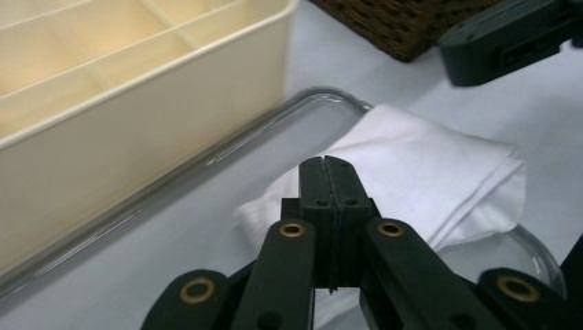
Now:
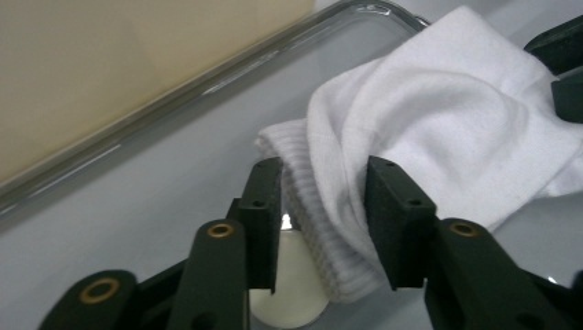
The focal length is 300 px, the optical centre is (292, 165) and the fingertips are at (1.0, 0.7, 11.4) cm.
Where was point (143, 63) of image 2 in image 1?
[149, 156]
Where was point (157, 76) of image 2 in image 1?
[158, 163]
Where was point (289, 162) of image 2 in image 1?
[259, 231]
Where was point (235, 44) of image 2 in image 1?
[221, 132]
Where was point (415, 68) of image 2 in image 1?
[360, 145]
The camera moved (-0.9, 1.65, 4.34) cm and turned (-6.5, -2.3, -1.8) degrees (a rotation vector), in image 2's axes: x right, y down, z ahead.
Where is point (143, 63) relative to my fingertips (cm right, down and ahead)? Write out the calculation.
Match in image 1: (149, 156)
Lens distortion: small
Without the rotation = (149, 156) rotated by (6.5, 2.3, 1.8) degrees = (163, 118)
Disparity in y = 118 - 63 = 55 px
Pixels from centre = 118 - 165 = -47 px
Depth = (focal length · move down - pixels from centre · move ahead) / disparity = (300 · 1.65 - (-47) · 4.34) / 55 = (495 - (-203.98)) / 55 = 698.98 / 55 = 12.7 cm
Right of the camera = (x - centre x) · depth / focal length = (143 - 292) · 12.7 / 300 = -6.3 cm
Down from the camera = (y - centre y) · depth / focal length = (63 - 165) · 12.7 / 300 = -4.3 cm
From the fingertips = (right, down, depth) - fingertips = (-6.3, -4.3, 12.7) - (1.0, 0.7, 11.4) = (-7.3, -5.0, 1.3) cm
Would the fingertips close on that exact spot? no
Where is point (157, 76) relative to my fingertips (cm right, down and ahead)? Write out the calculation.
Match in image 1: (158, 163)
Lens distortion: small
Without the rotation = (158, 163) rotated by (6.5, 2.3, 1.8) degrees = (172, 125)
Disparity in y = 125 - 76 = 49 px
Pixels from centre = 125 - 165 = -40 px
Depth = (focal length · move down - pixels from centre · move ahead) / disparity = (300 · 1.65 - (-40) · 4.34) / 49 = (495 - (-173.6)) / 49 = 668.6 / 49 = 13.6 cm
Right of the camera = (x - centre x) · depth / focal length = (157 - 292) · 13.6 / 300 = -6.1 cm
Down from the camera = (y - centre y) · depth / focal length = (76 - 165) · 13.6 / 300 = -4.0 cm
From the fingertips = (right, down, depth) - fingertips = (-6.1, -4.0, 13.6) - (1.0, 0.7, 11.4) = (-7.1, -4.7, 2.2) cm
Would the fingertips close on that exact spot? no
